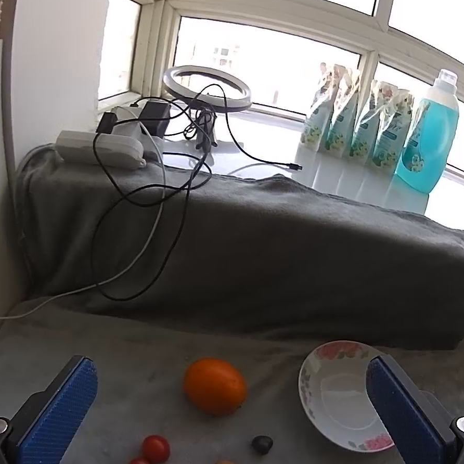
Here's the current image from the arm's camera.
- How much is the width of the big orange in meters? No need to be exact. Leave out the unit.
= 0.08
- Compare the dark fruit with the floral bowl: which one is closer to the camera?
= dark fruit
